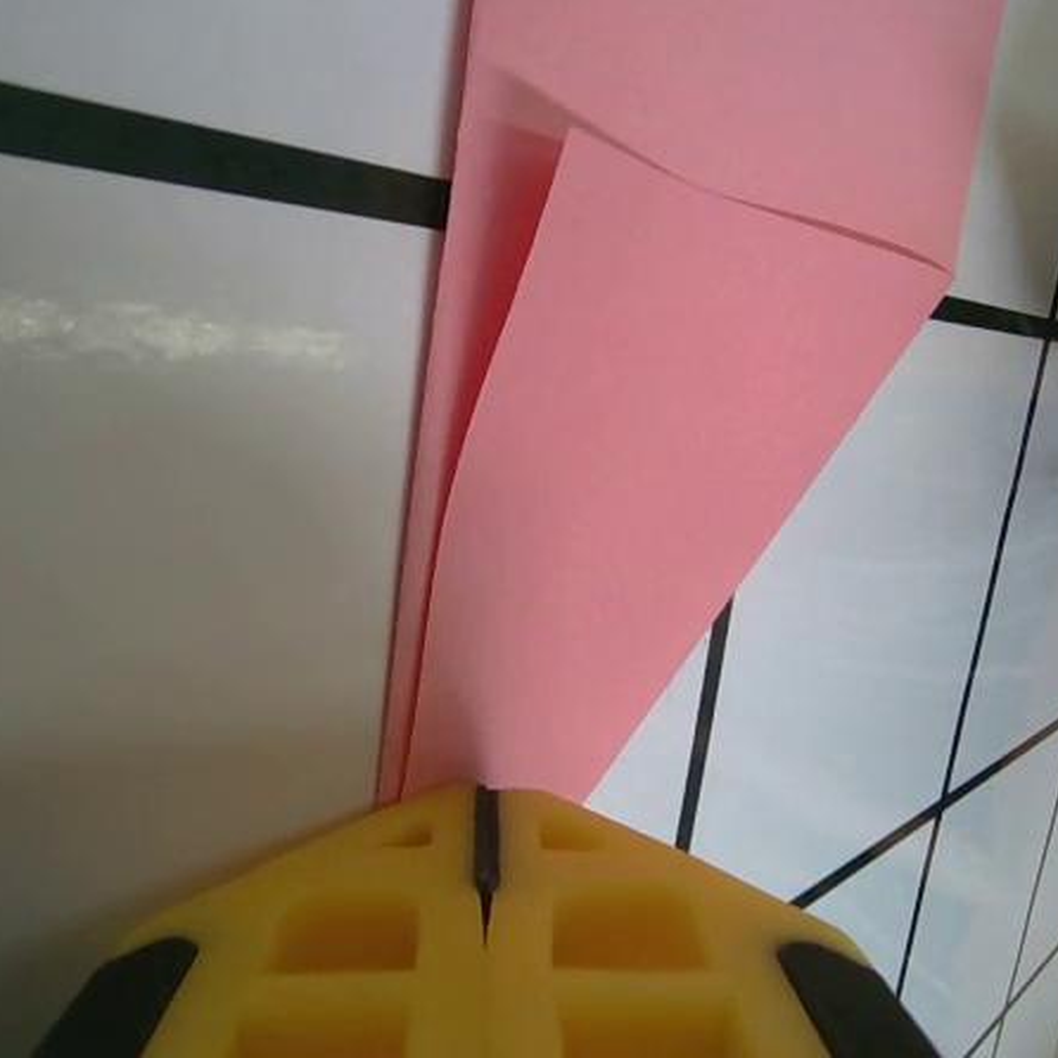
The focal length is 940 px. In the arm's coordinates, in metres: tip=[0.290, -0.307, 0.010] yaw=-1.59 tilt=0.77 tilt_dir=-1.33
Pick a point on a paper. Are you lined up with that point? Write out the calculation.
Paper: at (670, 392)
Spot straight below the gripper: (465, 822)
Offset right in the image ≈ 0.029 m
Offset up in the image ≈ 0.041 m
Image right, in the arm's axes = (cos(yaw), sin(yaw)) = (cos(-1.59), sin(-1.59)) = (-0.019, -1.000)
Image up, in the arm's axes = (-sin(yaw), cos(yaw)) = (1.000, -0.019)
Move = offset right × image right + offset up × image up = 0.029 × (-0.019, -1.000) + 0.041 × (1.000, -0.019) = (0.040, -0.030) m
Goal = tip + move = (0.290, -0.307) + (0.040, -0.030) = (0.330, -0.337) m
Length of the move = √(0.040² + (-0.030)²) = 0.050 m
Lined up (within 0.02 m)? 0.050 ≥ 0.02, so no
